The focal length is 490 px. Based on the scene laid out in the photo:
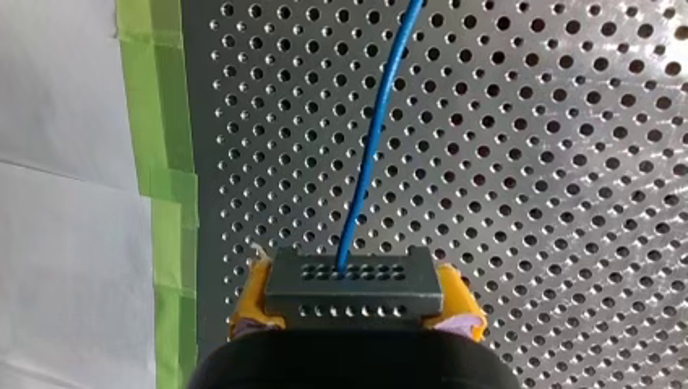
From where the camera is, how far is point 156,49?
1.158ft

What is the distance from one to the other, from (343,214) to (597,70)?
19.2 centimetres

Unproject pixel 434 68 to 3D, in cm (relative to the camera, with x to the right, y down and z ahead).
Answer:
(5.7, -9.0, 31.7)

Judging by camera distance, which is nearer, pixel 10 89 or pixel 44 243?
pixel 10 89

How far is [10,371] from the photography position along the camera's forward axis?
21.73 inches

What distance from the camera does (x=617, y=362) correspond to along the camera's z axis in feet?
1.192

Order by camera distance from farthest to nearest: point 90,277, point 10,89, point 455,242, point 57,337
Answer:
1. point 57,337
2. point 90,277
3. point 10,89
4. point 455,242

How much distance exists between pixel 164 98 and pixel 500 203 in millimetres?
256

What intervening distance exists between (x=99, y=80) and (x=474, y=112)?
27.8 cm

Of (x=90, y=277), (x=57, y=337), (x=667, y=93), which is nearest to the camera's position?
(x=667, y=93)

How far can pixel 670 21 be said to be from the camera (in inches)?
11.07

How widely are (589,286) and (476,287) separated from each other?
0.077 m

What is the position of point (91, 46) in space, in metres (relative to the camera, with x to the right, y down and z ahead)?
(-0.188, -0.120, 0.363)

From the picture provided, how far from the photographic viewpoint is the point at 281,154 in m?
0.361

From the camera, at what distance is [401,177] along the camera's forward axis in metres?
0.348

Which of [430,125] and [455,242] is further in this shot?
[455,242]

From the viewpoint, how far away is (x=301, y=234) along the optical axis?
0.381 metres

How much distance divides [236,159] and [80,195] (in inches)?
6.01

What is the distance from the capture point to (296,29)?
0.328 meters

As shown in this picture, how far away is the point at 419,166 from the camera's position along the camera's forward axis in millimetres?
342

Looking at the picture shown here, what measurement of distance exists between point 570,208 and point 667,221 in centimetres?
6.0

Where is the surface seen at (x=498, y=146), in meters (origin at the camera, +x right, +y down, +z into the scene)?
(0.102, -0.041, 0.326)

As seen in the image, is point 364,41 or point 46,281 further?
point 46,281
